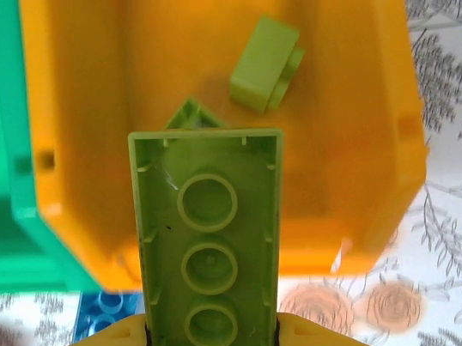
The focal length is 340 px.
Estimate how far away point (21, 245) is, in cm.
15.5
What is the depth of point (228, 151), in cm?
7.7
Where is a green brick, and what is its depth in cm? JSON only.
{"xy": [191, 116], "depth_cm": 15.6}
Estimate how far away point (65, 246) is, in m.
0.125
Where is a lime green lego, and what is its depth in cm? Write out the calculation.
Location: (207, 184)
Opposite edges: (141, 257), (277, 257)
Size in the image = 277 - 141 = 136 px
True size ~ 3.3 cm
Distance from the camera = focal length * true size / size in the image = 340 * 3.3 / 136 = 8.2 cm
